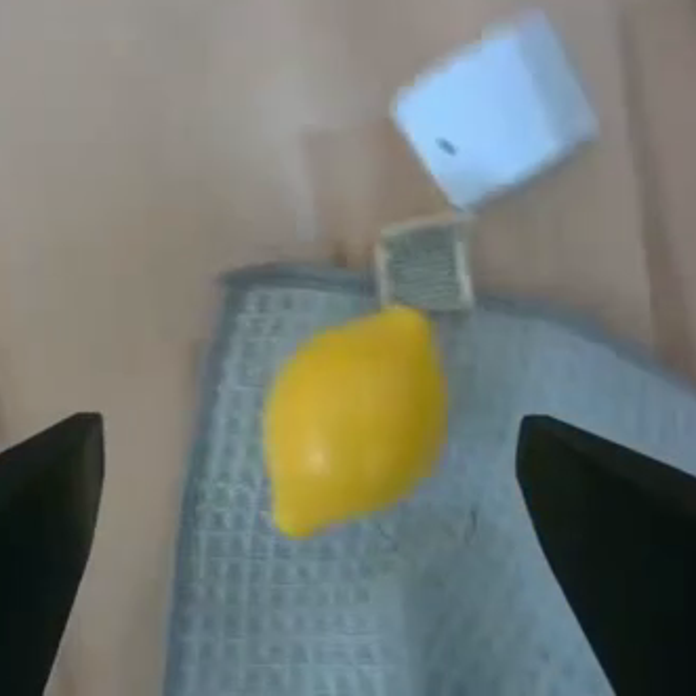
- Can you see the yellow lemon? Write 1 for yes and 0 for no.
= 1
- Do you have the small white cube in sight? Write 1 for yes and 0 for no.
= 1
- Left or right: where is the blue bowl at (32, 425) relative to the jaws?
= Can't see any blue bowl
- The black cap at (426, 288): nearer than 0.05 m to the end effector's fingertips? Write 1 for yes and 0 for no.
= Not in frame
